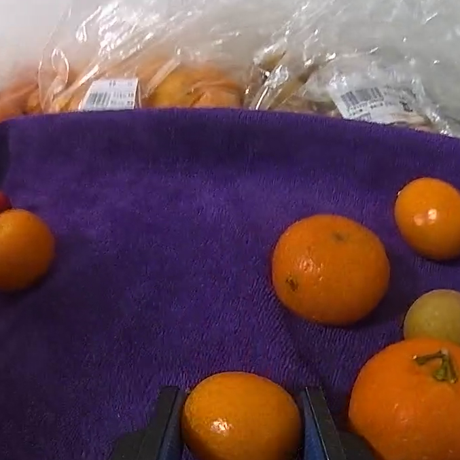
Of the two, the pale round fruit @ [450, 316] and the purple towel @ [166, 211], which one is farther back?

Probably the purple towel.

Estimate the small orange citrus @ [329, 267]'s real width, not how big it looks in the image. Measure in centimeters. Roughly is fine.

Close to 4 cm.

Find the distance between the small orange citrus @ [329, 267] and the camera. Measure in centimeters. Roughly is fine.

It's roughly 13 cm from the lens.

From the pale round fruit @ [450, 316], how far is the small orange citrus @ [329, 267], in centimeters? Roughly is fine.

~4 cm

